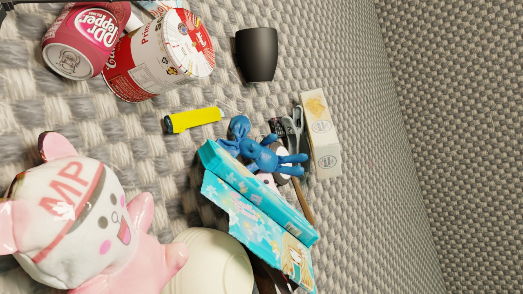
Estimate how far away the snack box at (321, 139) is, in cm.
88.1
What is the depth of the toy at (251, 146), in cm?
67.5
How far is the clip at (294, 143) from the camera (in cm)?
86.9
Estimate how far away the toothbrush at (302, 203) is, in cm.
86.1
